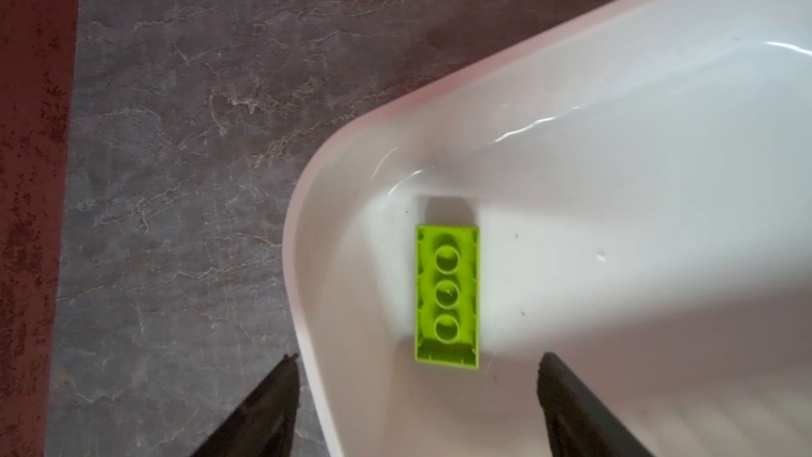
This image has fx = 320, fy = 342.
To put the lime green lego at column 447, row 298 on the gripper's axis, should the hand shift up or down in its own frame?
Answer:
Down
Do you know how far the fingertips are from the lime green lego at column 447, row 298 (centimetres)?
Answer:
About 6.5 cm
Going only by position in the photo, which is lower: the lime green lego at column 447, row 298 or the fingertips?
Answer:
The fingertips
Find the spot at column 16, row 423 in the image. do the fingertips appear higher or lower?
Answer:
Higher
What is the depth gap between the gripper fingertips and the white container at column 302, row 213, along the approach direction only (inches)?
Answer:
About 1.7 in
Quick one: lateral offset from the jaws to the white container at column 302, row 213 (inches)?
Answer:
1.7 in to the left
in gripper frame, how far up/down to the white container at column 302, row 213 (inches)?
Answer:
1.1 in up
